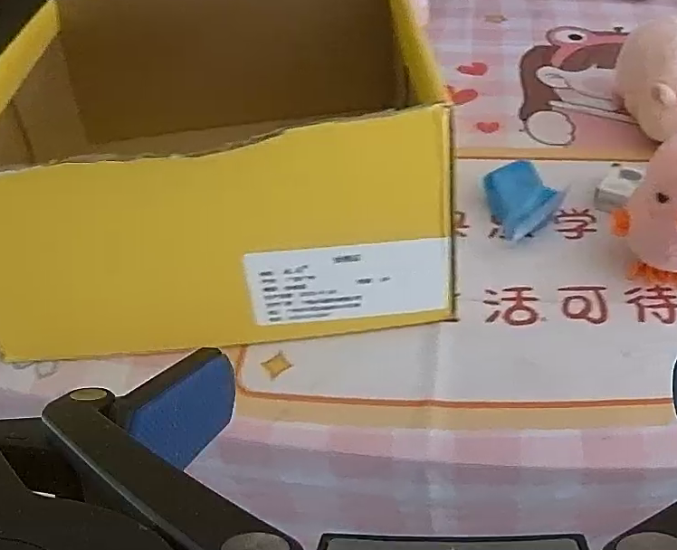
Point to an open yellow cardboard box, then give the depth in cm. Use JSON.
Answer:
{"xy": [201, 225], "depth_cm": 27.1}

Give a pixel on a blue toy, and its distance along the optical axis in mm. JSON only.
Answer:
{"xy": [522, 198], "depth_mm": 353}

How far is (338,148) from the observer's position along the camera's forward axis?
249 millimetres

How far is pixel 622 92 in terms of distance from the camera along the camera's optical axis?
0.422 meters

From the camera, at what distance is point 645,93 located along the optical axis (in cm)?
38.0

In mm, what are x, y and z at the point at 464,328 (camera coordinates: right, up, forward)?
(59, -26, 314)

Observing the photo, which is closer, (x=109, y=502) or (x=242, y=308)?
(x=109, y=502)

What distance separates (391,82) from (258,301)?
220 mm

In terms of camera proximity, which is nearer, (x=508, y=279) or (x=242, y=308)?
(x=242, y=308)

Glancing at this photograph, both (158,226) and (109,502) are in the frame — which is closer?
(109,502)

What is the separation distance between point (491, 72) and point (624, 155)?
0.145 metres

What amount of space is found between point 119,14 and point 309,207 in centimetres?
24.5

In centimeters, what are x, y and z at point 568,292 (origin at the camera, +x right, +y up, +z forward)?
(11.4, -1.0, 32.2)

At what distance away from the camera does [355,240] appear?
0.920ft

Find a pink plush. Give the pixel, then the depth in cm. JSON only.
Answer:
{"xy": [676, 76], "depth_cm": 35.9}

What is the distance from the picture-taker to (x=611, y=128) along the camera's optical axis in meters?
0.424

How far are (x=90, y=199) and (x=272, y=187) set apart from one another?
0.075 metres

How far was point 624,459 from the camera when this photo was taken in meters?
0.251

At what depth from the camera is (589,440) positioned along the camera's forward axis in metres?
0.261

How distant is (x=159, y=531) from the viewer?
0.234 feet
